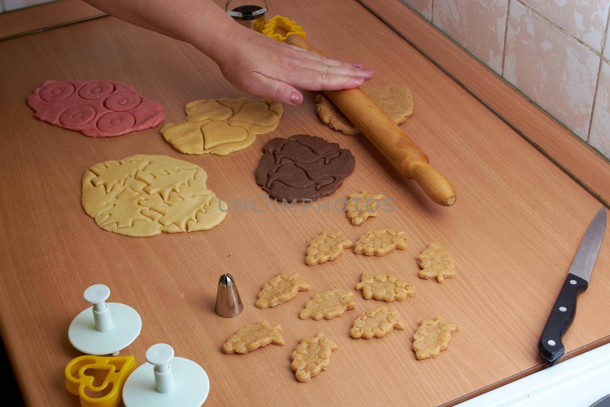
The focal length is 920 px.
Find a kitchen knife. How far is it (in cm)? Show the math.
Pixel: (572, 291)
Edges: (545, 361), (604, 207)
Size in pixels = sqrt((604 - 545)**2 + (361 - 207)**2) = 165 px
Physical size ~ 19.0 cm
Distance from the camera = focal length * physical size / size in pixels = 920 * 19.0 / 165 = 105.9 cm
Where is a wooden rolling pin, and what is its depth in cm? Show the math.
Pixel: (387, 138)
Edges: (288, 35), (452, 204)
Size in pixels = sqrt((452 - 288)**2 + (204 - 35)**2) = 235 px
Physical size ~ 31.3 cm
Distance from the camera = focal length * physical size / size in pixels = 920 * 31.3 / 235 = 122.5 cm
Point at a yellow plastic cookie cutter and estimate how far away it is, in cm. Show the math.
Pixel: (285, 26)
Edges: (265, 26), (306, 33)
Size in pixels = sqrt((306 - 265)**2 + (33 - 26)**2) = 42 px
Physical size ~ 6.9 cm
Distance from the camera = focal length * physical size / size in pixels = 920 * 6.9 / 42 = 151.1 cm
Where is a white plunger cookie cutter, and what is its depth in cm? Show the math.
Pixel: (103, 324)
Edges: (68, 336), (138, 314)
Size in pixels = sqrt((138 - 68)**2 + (336 - 314)**2) = 73 px
Physical size ~ 8.1 cm
Distance from the camera = focal length * physical size / size in pixels = 920 * 8.1 / 73 = 102.1 cm
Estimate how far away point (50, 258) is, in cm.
112.6
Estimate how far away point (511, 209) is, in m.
1.183
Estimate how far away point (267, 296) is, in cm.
107.5
